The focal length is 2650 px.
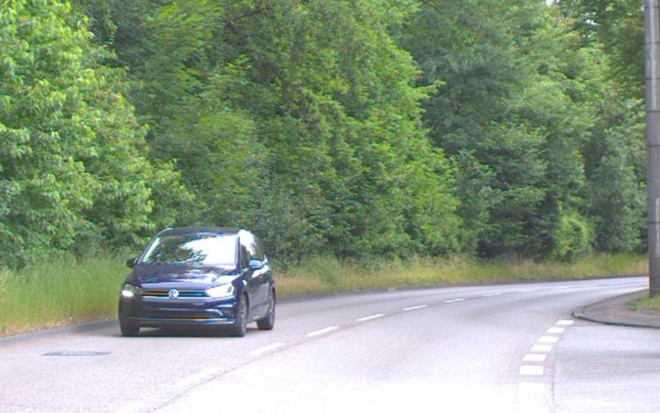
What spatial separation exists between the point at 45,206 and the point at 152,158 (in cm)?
805

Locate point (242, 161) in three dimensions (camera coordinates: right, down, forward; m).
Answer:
(-1.78, -0.91, 53.73)

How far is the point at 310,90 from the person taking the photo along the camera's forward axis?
68430 mm

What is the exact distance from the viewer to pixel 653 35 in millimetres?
54160

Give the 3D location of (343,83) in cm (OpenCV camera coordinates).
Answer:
(35, -314, 6784)

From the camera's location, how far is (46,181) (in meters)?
37.7

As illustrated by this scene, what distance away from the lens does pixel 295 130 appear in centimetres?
6308

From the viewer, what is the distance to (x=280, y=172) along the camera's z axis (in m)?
63.6

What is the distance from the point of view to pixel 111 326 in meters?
39.4

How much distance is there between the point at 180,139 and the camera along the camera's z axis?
51.6 m

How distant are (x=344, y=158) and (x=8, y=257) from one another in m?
30.6

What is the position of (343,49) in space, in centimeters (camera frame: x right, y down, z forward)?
(33, -395, 6765)

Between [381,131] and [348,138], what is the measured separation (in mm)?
4037

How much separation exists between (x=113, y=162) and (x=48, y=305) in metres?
8.85

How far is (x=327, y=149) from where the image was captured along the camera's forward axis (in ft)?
210

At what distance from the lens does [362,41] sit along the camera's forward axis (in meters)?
64.2

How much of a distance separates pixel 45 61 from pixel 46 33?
1.79 metres
